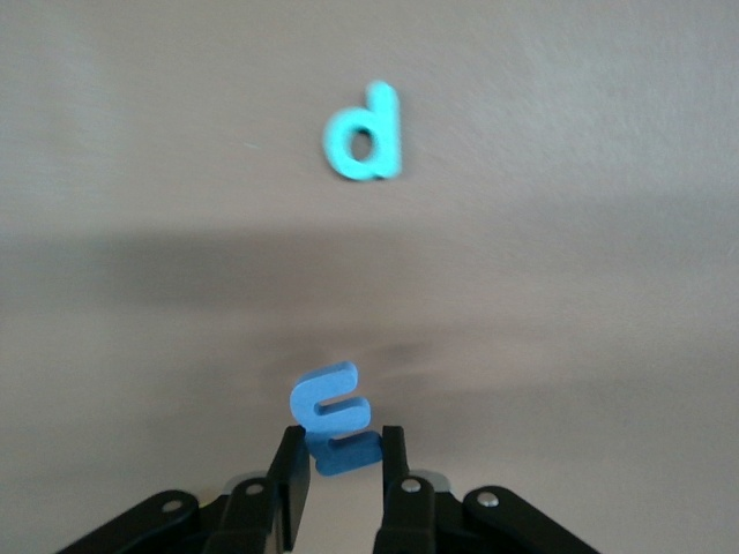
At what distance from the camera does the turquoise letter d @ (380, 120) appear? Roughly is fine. 16 cm
